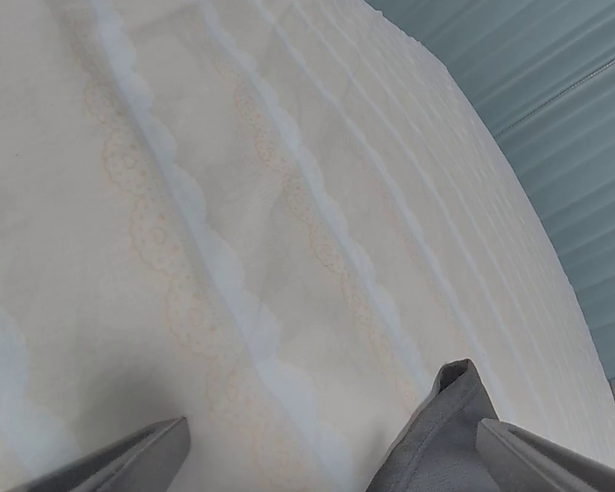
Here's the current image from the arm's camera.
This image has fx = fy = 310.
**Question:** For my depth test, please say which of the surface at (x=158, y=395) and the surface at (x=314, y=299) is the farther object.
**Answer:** The surface at (x=314, y=299)

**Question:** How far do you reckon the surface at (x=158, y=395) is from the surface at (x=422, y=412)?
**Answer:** 12.4 centimetres

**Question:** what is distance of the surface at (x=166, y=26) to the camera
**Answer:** 14.9 centimetres

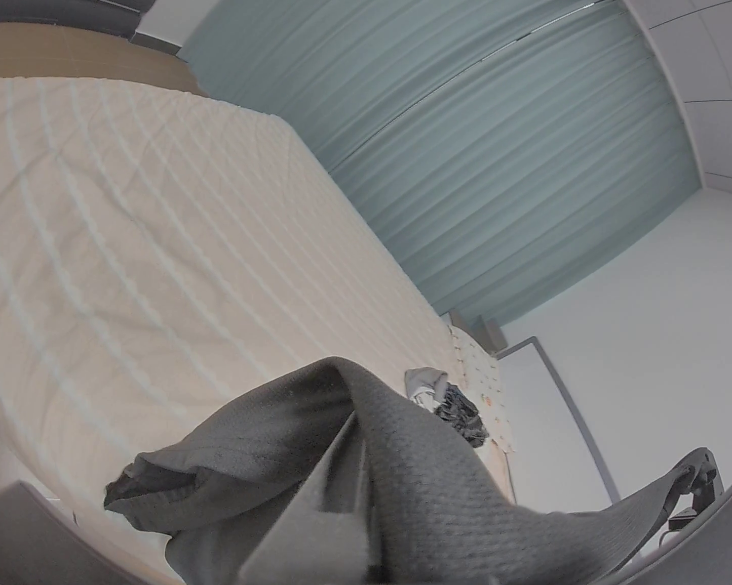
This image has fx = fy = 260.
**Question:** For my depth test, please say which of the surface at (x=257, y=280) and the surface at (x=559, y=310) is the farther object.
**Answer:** The surface at (x=559, y=310)

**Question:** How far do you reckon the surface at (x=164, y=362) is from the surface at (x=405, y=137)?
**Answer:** 163.1 centimetres

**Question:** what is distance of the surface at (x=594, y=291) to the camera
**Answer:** 146.8 centimetres

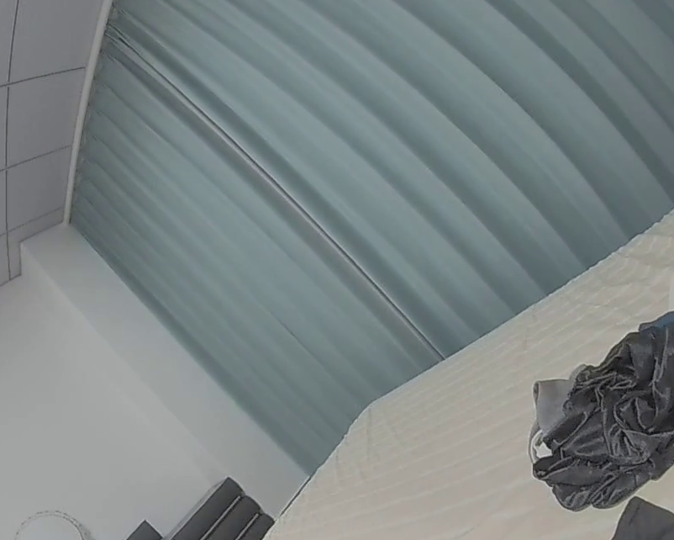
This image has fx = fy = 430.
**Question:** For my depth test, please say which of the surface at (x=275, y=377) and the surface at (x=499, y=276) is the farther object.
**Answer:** The surface at (x=275, y=377)

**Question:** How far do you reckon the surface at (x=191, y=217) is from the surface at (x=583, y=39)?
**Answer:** 211.9 centimetres

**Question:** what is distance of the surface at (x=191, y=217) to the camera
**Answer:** 255.3 centimetres

